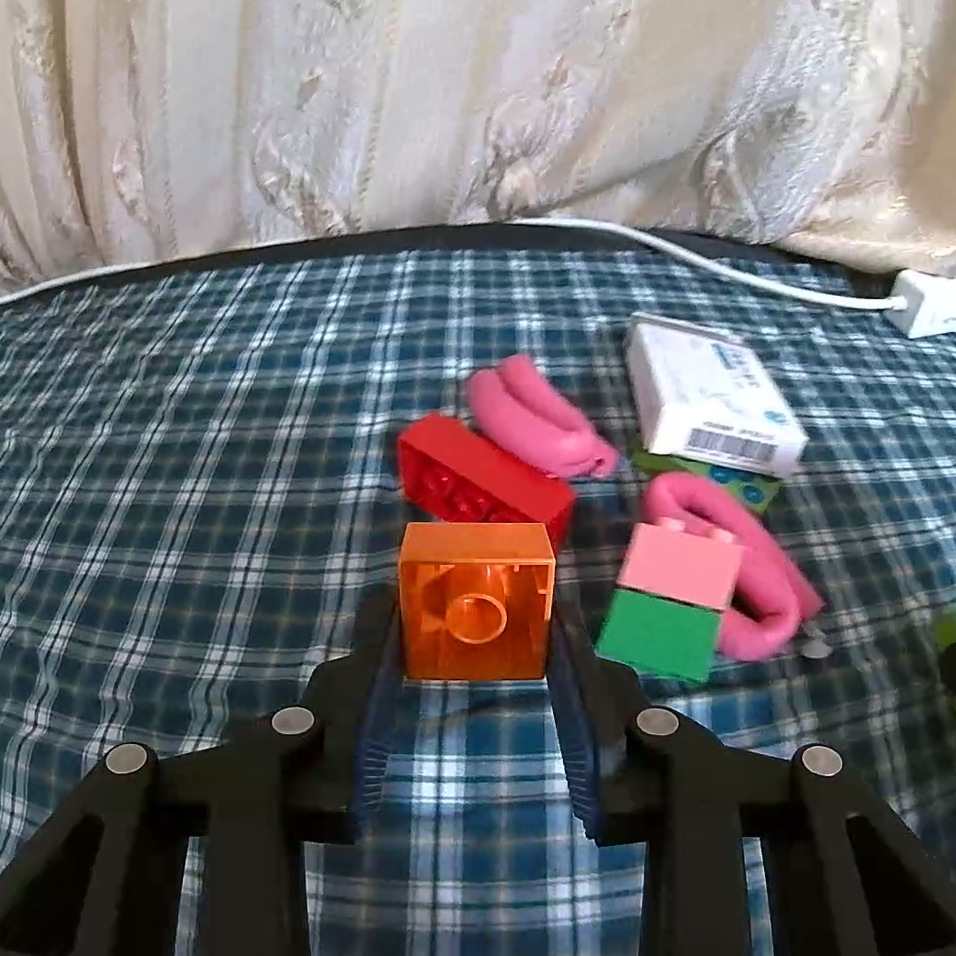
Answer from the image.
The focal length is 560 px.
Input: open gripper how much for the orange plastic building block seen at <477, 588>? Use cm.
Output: 3.1cm.
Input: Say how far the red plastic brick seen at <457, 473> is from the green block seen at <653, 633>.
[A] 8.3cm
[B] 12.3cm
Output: A
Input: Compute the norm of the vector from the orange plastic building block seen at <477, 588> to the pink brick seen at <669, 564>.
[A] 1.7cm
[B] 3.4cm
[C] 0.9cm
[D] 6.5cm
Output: D
